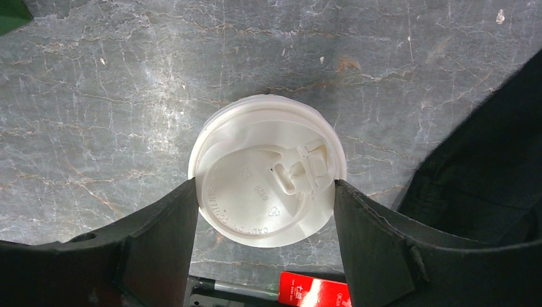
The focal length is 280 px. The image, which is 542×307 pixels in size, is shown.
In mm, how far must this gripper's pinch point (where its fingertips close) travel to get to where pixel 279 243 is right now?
37

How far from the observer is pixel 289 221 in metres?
0.154

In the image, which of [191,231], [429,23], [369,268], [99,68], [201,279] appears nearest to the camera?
[369,268]

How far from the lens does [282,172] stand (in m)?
0.143

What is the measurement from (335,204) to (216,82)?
158mm

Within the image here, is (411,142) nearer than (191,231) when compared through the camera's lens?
No

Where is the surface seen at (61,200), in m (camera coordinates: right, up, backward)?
(-0.223, -0.049, -0.293)

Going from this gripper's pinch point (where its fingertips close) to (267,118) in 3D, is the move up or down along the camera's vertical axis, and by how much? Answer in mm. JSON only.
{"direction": "up", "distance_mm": 34}

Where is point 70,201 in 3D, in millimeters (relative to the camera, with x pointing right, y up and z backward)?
(-213, -50, -294)

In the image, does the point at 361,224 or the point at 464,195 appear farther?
the point at 464,195

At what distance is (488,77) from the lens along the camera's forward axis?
236mm

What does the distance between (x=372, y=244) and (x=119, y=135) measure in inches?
9.97

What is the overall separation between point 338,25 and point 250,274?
0.275 meters

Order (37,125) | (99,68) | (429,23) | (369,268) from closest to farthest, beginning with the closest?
1. (369,268)
2. (429,23)
3. (99,68)
4. (37,125)

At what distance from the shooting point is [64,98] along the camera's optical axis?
253mm

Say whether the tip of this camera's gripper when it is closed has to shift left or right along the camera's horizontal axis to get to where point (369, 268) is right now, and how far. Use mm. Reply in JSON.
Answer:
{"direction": "right", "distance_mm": 36}

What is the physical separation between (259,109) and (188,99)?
135mm

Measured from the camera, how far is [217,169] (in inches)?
5.52

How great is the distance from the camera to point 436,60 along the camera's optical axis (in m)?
0.233

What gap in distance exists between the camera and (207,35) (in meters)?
0.230

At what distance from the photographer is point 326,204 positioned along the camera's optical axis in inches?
5.89

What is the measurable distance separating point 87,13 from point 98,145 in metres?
0.117

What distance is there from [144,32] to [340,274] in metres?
0.315

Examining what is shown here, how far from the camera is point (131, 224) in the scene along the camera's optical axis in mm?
86

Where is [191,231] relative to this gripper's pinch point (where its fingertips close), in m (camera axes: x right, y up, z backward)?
(-0.035, -0.019, 0.022)

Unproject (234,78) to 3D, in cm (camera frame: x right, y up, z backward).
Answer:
(-3.1, 6.7, -24.3)
